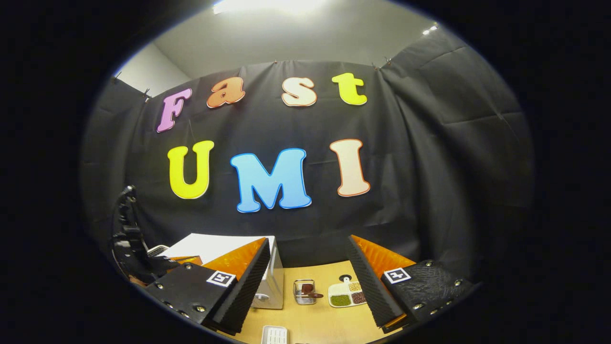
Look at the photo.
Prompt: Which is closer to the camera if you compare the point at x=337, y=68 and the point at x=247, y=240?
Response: point at x=247, y=240

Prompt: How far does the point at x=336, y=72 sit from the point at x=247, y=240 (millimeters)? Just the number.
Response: 1105

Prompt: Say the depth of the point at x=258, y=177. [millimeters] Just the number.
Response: 642

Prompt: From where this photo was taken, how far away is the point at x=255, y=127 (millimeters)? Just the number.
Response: 648

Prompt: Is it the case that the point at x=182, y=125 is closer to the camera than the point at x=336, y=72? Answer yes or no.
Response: Yes

